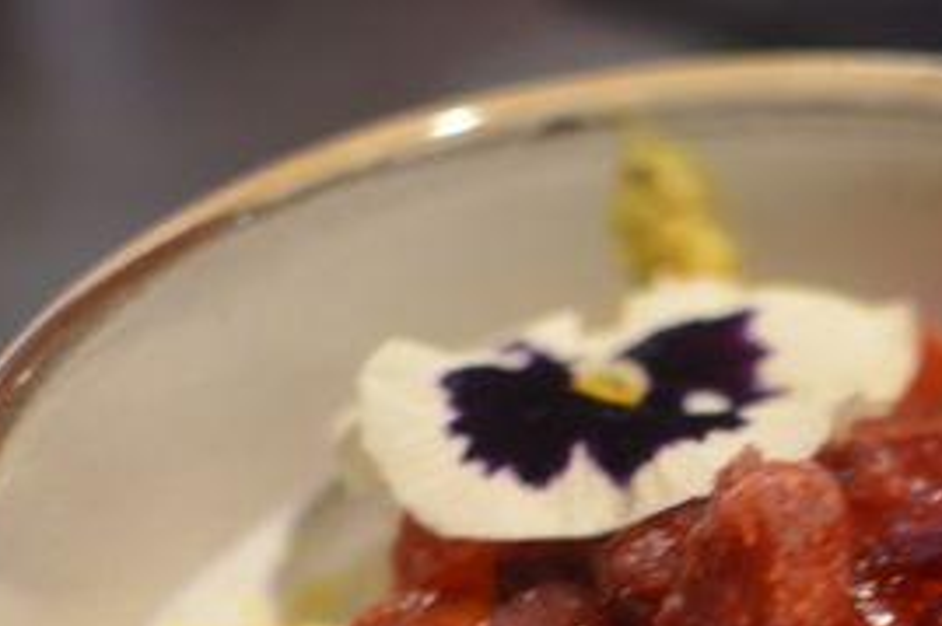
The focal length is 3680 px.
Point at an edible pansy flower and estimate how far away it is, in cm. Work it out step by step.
Pixel: (625, 407)
Edge pixels: (358, 456), (912, 344)
Size in pixels = √((912 − 358)² + (456 − 344)²) = 565 px
True size ≈ 4.5 cm
Depth = focal length × true size ÷ size in pixels = 3680 × 4.5 ÷ 565 = 29.3 cm
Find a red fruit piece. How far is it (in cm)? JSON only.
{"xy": [758, 575], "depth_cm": 25.9}
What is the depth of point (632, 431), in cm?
29.0
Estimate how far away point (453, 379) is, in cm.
29.9
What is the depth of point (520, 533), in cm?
28.1
